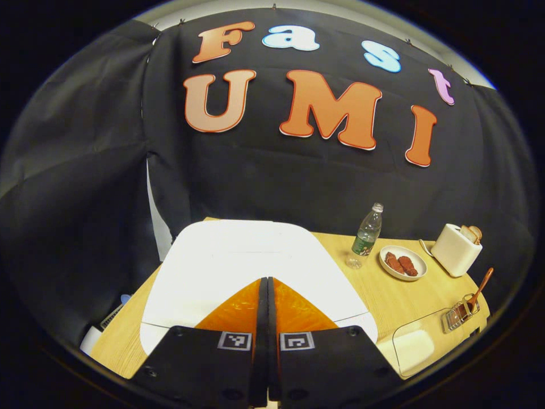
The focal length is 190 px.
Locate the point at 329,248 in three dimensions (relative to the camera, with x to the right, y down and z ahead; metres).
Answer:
(0.200, 0.173, 0.593)

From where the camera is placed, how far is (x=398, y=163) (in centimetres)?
57.9

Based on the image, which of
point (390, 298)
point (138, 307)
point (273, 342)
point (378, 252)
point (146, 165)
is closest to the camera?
point (273, 342)

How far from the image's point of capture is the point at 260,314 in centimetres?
8.9

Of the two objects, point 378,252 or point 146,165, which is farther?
point 146,165

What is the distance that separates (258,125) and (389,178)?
1.820 feet

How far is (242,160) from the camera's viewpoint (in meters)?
0.666

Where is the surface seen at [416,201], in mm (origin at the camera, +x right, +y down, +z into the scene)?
(647, -19, 622)

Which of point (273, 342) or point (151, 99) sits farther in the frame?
point (151, 99)

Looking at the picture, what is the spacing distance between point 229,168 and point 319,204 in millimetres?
392

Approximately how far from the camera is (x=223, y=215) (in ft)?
2.642

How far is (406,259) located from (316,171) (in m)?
0.495

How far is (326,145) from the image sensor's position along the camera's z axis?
59.4 centimetres

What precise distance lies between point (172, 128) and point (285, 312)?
2.918 ft

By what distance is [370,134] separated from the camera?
55.2 cm

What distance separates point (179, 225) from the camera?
91.4cm

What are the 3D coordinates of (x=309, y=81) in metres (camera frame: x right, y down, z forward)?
(0.135, -0.493, 0.494)

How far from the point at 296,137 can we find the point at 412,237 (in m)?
0.760

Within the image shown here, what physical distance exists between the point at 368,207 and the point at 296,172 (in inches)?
13.21

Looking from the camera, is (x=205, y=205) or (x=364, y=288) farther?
(x=205, y=205)

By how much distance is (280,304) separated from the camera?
10.2 centimetres

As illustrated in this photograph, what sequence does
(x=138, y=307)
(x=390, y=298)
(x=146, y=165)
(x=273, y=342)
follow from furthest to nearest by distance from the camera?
(x=146, y=165) → (x=390, y=298) → (x=138, y=307) → (x=273, y=342)

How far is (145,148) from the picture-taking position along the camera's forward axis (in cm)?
67.0
